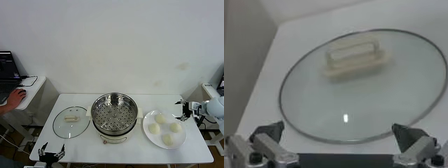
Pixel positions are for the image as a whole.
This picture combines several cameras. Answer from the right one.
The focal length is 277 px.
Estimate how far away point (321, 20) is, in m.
0.686
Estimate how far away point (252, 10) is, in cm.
74.1
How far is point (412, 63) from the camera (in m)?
0.448
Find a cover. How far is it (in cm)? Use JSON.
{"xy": [340, 132], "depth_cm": 37.0}
